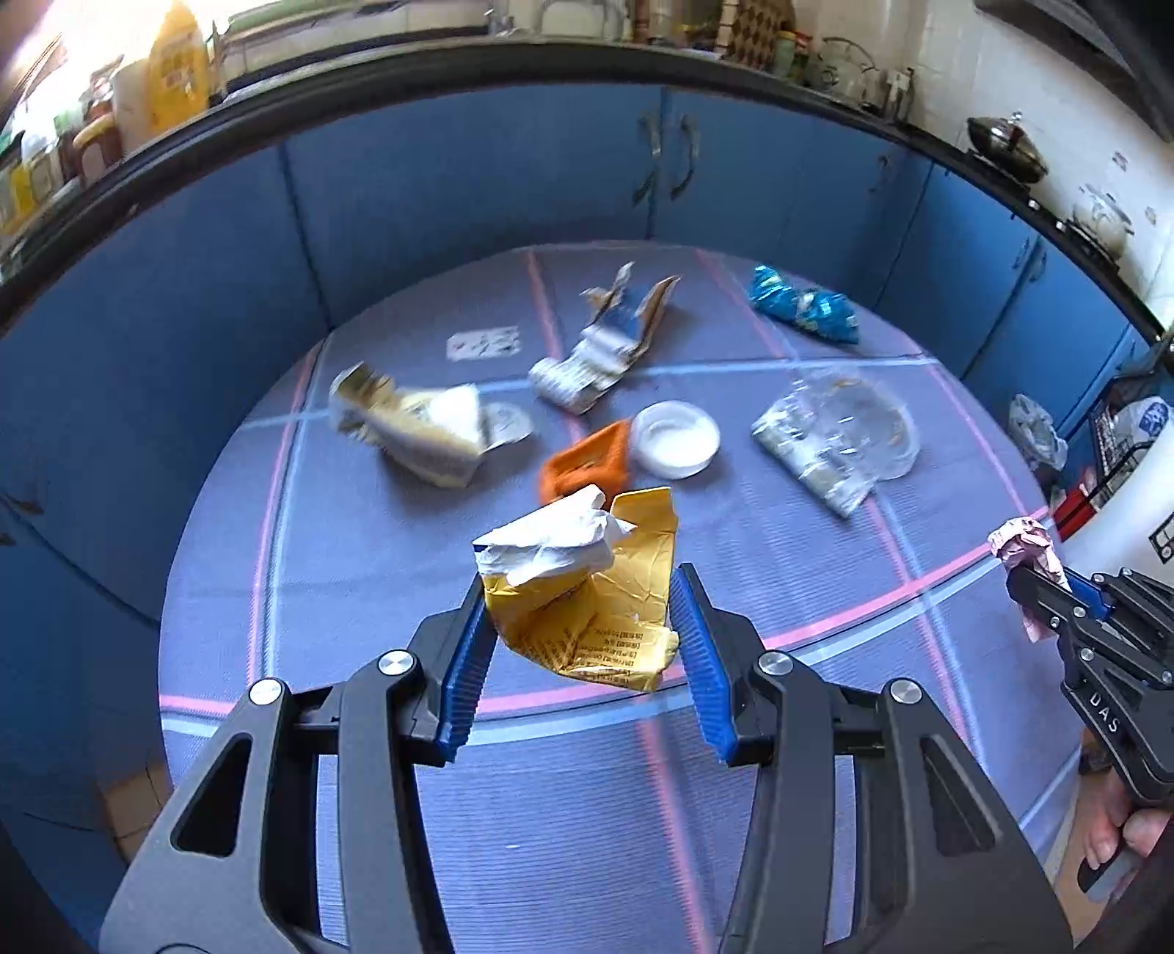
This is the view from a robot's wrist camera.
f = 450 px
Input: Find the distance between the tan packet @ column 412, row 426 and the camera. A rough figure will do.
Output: I'd say 19 cm.
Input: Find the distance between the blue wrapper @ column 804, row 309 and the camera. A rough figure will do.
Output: I'd say 29 cm.
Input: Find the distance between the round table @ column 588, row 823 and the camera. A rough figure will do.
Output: I'd say 12 cm.
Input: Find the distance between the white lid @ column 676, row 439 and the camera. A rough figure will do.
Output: I'd say 22 cm.
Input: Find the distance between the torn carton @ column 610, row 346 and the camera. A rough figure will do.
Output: I'd say 25 cm.
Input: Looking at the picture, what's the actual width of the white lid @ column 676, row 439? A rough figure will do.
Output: It measures about 5 cm.
